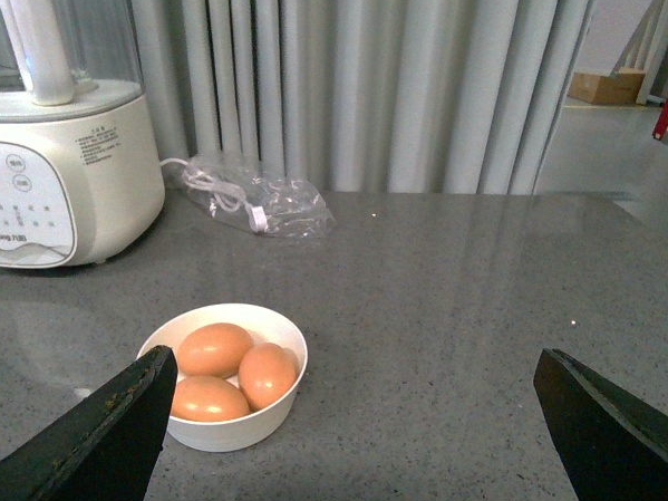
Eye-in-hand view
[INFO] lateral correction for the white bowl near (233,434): left
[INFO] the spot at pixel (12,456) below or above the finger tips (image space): below
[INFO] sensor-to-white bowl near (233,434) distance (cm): 27.4
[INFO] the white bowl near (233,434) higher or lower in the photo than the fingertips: lower
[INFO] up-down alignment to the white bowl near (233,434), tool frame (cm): 16.0 down
